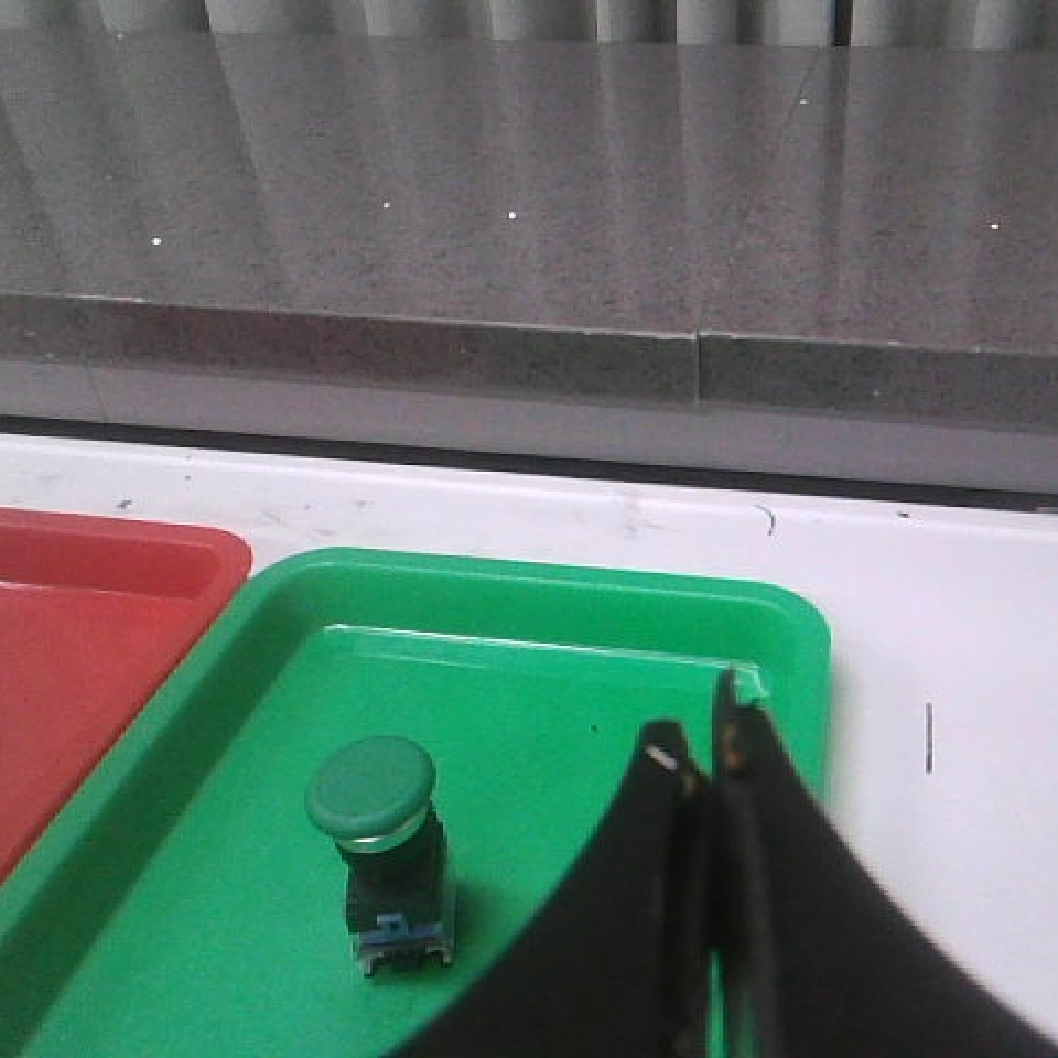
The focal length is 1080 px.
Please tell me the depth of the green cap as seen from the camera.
Approximately 13 inches.

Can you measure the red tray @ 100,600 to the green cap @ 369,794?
approx 11 inches

